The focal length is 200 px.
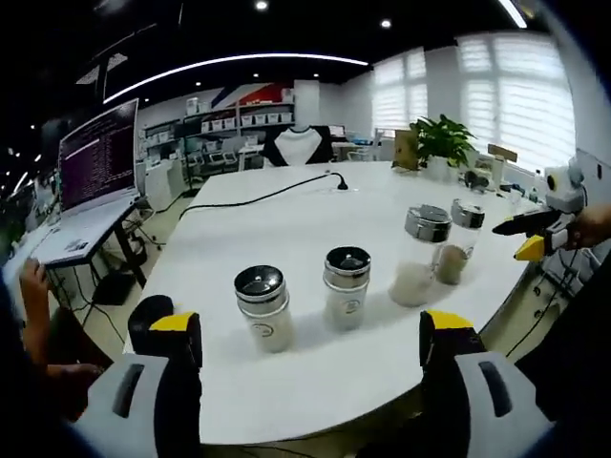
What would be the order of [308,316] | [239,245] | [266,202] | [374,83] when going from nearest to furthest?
[308,316], [239,245], [266,202], [374,83]

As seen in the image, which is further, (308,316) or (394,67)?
(394,67)

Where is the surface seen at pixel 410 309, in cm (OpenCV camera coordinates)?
(12.7, 10.7, 22.3)

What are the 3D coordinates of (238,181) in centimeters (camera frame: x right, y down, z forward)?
(-34.3, -21.0, 87.2)

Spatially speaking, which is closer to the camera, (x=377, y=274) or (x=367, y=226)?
(x=377, y=274)

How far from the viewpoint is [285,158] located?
50.76 inches

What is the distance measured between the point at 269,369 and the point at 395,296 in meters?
0.18

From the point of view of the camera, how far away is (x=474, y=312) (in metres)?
0.19

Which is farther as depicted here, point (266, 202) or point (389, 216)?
point (266, 202)

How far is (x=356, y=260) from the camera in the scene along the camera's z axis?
18.2 cm

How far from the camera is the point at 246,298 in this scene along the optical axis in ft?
0.48

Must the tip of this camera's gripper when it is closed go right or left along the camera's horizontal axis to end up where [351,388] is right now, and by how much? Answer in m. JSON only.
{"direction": "right", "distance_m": 0.040}

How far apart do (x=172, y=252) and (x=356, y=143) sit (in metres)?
3.57

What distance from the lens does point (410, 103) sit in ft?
8.79

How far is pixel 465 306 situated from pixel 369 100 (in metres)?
4.71

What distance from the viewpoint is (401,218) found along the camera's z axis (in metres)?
0.48

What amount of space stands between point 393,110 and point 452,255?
3910mm

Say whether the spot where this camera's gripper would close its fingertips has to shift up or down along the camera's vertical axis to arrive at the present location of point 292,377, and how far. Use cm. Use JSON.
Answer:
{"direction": "down", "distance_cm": 9.5}

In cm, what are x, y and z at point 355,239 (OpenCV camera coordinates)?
(8.6, 2.4, 39.2)

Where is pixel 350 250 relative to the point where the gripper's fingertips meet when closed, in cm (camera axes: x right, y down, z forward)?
(4.1, -2.7, 7.3)

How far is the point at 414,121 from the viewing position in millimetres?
2725

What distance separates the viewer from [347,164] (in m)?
1.22

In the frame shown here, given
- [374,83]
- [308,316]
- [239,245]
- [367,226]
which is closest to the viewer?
[308,316]

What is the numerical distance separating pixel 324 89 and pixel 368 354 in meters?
5.82

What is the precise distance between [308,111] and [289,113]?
19.75 inches

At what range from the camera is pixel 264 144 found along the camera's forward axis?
128.2 centimetres

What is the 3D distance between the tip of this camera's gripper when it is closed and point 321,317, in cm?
11.8
